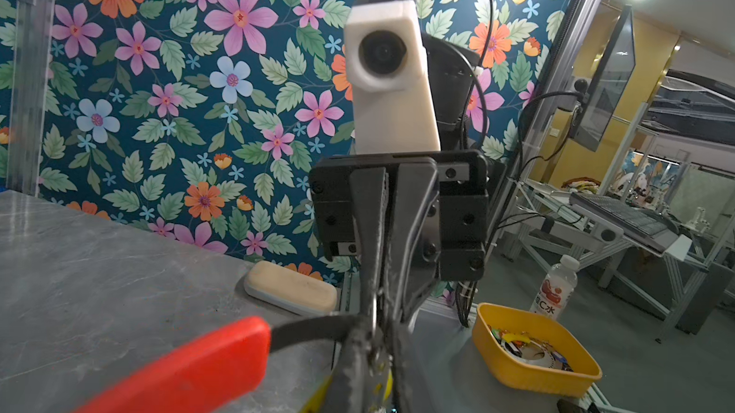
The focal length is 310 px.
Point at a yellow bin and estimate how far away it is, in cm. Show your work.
Pixel: (518, 375)
Opposite edges: (473, 339), (598, 365)
Apparent size = sqrt((598 - 473)^2 + (365 - 339)^2) = 128 px
Actual size ≈ 25.8 cm
Distance = focal length * actual size / apparent size = 310 * 25.8 / 128 = 62.5 cm
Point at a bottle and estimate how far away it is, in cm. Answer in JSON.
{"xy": [552, 297], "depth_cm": 78.0}
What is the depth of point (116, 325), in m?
0.452
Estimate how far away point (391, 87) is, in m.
0.152
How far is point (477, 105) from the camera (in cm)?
67.8
